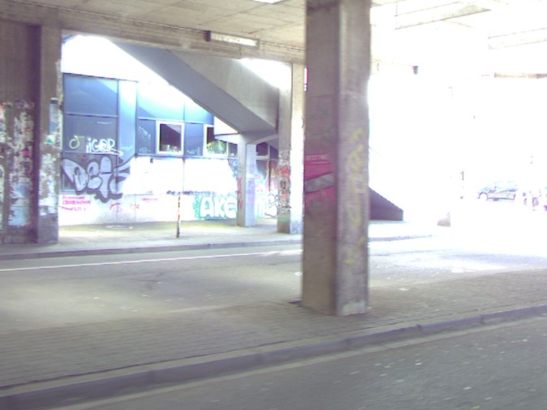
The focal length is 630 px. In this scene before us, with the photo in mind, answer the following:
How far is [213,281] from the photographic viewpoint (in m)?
8.78

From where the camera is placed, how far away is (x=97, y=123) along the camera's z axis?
687 inches

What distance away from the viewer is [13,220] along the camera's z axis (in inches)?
492

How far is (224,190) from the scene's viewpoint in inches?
809

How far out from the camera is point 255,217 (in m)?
20.5

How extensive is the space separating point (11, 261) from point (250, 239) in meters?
6.19

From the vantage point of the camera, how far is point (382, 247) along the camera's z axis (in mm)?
14365

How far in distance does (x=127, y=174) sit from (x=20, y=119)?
574 centimetres

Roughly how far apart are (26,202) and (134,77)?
6.54 m

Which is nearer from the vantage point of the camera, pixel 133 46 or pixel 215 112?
pixel 133 46

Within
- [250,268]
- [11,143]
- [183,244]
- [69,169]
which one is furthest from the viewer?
[69,169]

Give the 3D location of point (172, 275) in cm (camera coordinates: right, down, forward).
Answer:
(-149, 101, 935)

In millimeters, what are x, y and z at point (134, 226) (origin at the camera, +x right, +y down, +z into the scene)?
(-3776, 567, 17037)

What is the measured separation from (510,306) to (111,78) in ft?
43.2

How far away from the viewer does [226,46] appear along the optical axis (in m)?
15.8

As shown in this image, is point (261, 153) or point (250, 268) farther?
point (261, 153)

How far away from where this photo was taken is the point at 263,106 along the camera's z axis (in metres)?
17.5

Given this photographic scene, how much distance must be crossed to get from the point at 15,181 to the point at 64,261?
9.75ft

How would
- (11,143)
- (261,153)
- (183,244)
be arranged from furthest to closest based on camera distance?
(261,153) → (183,244) → (11,143)

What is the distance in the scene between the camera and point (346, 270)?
22.1ft

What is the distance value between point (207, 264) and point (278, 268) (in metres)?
1.19

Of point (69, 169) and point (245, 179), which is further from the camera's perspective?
point (245, 179)

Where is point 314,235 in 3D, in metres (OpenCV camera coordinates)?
(0.39, 0.30, 6.69)
